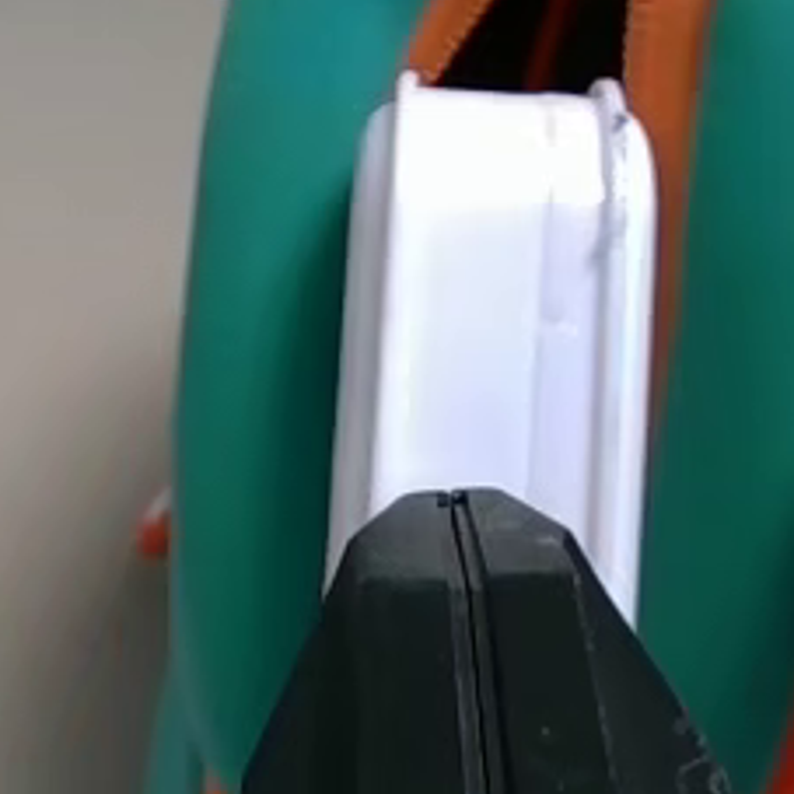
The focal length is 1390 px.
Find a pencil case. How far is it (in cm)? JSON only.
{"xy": [501, 313], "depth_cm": 12.7}
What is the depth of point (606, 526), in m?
0.125
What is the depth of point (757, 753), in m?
0.150
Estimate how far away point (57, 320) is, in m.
0.469
